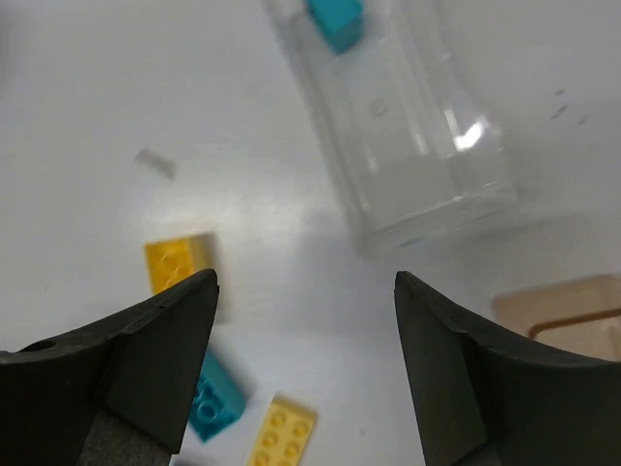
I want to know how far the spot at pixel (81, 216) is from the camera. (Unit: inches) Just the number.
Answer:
10.5
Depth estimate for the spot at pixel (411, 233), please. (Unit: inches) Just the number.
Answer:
9.5
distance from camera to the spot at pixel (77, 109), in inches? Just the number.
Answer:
10.3
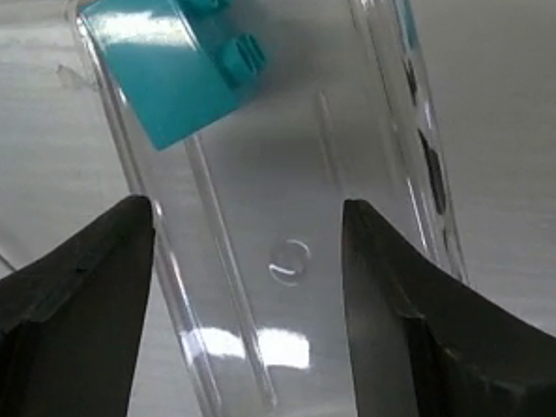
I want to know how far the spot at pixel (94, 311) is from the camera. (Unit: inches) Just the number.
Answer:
4.2
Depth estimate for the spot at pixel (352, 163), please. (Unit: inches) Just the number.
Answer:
6.9
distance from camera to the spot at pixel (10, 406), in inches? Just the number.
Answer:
3.0
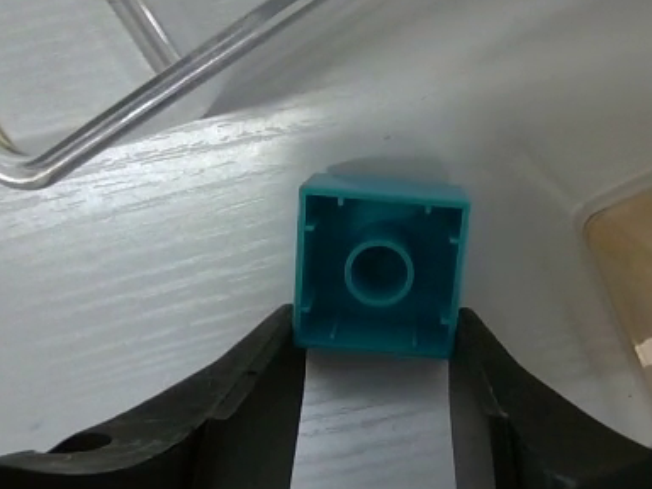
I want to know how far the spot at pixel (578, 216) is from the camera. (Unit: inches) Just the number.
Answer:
5.5
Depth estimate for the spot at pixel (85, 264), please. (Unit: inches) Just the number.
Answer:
6.1
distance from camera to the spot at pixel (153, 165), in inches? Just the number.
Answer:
5.8
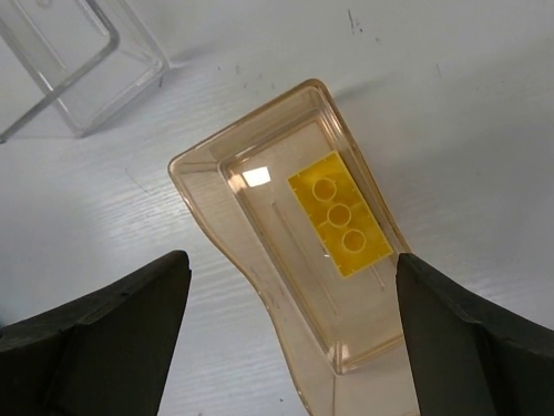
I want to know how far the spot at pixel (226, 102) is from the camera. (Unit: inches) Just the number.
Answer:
10.1
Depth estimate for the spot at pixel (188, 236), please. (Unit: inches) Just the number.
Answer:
10.7
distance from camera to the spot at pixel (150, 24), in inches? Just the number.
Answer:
10.2
